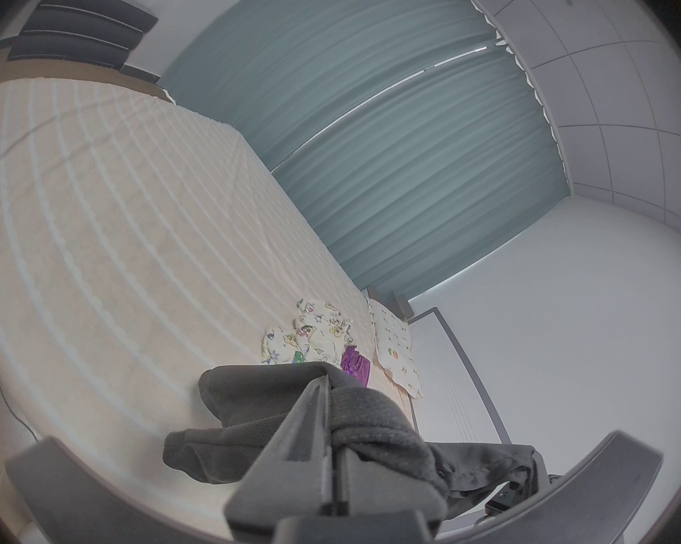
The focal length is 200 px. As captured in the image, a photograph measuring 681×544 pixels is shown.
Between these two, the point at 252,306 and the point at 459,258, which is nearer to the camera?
the point at 252,306

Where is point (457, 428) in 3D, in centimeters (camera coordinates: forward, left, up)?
(80.4, -61.0, -79.8)

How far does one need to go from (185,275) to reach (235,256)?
0.617 ft

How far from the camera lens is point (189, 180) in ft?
1.604

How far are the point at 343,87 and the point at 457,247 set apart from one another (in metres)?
1.668

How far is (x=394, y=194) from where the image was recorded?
158.3 centimetres

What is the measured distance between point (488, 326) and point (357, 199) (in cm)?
135.8

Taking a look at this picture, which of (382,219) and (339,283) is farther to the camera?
(382,219)

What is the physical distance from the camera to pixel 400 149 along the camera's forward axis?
1430 mm

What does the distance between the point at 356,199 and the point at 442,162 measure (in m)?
0.775

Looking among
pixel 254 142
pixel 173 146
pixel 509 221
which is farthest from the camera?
pixel 509 221

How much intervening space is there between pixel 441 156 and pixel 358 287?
53.77 inches

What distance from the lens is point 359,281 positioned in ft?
6.327

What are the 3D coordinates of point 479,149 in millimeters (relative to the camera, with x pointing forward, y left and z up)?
(1374, -1174, 1036)

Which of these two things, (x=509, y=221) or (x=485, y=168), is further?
(x=509, y=221)

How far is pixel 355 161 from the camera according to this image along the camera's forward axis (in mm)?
1487

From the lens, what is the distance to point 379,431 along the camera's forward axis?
0.057m

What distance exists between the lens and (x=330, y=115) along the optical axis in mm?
1336

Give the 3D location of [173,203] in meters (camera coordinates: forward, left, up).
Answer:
(0.400, 0.413, 0.174)

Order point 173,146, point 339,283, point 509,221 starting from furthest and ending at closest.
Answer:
point 509,221 → point 339,283 → point 173,146

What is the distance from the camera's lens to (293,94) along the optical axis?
4.147ft

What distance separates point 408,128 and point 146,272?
5.851ft

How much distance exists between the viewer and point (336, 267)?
4.514 feet
